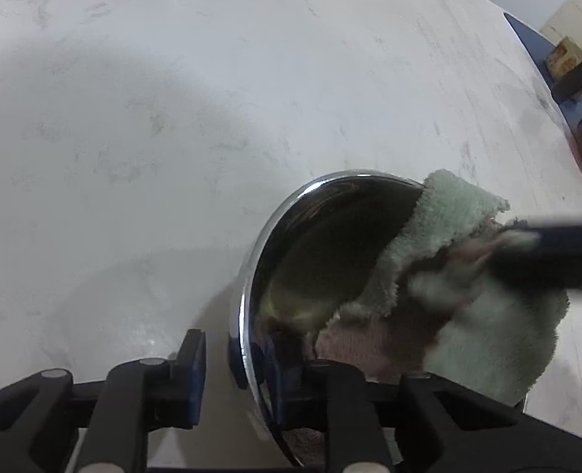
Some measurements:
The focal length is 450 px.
Q1. Guess how far the point at (550, 5) is from the lens. Round it.
A1. 189 centimeters

Q2. Guess how far the white marble table at (13, 125) is from the lens. Round it.
A2. 18 centimeters

Q3. Guess how far the point at (167, 194) is from the lens. Round it.
A3. 20 centimeters

Q4. Guess how far the shiny steel bowl at (315, 258) is from the lens. Round it.
A4. 16 centimeters

Q5. Guess how far the point at (364, 246) is from the lens. Round it.
A5. 16 centimeters

Q6. Guess how far the pale green cloth at (494, 341) is from the lens. Round it.
A6. 15 centimeters

Q7. Who's farther from the camera here, the point at (345, 269) or the point at (52, 48)?
A7. the point at (52, 48)

